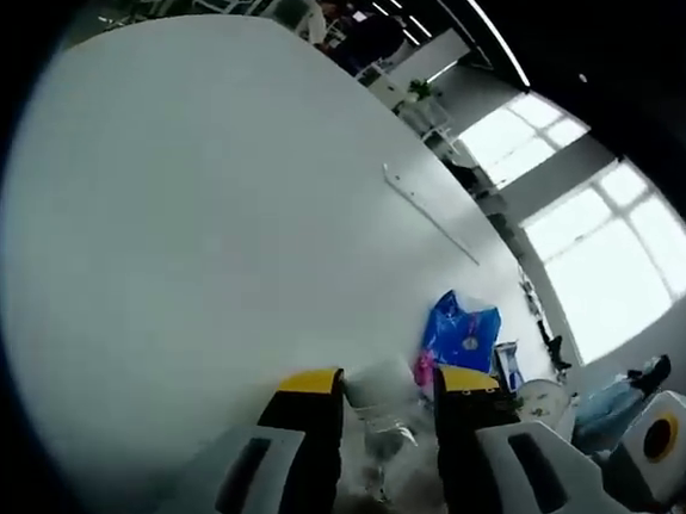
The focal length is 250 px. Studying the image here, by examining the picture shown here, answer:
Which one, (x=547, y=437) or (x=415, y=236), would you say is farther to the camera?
(x=415, y=236)

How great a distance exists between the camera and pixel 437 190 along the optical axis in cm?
53.2

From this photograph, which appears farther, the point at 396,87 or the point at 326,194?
the point at 396,87

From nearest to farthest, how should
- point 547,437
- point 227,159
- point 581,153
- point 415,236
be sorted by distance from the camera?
point 547,437
point 227,159
point 415,236
point 581,153

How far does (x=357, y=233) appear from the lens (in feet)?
0.70

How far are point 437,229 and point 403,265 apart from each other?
173 mm

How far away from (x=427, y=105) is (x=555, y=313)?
2.68 meters

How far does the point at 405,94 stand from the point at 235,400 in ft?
10.27

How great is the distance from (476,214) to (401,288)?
801 mm

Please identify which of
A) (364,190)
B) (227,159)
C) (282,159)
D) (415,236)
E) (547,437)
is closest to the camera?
(547,437)

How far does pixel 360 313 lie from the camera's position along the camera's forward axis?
16.6cm

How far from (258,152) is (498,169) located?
3.68 metres

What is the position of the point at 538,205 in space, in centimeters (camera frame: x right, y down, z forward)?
(218.4, -60.9, 219.9)

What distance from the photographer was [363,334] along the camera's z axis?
157 millimetres

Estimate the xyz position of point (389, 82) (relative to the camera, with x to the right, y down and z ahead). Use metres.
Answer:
(0.446, -1.975, 2.339)

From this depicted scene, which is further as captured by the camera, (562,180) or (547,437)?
(562,180)

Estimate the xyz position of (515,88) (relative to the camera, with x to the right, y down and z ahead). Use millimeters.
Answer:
(2970, -3136, 3021)

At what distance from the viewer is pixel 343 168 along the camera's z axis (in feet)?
0.85

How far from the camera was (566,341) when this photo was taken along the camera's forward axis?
58.14 inches

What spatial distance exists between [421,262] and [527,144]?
374.9cm

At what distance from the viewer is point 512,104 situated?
3.04 meters

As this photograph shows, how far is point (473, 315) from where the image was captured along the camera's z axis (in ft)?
0.77

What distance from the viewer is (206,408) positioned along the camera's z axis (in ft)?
0.25
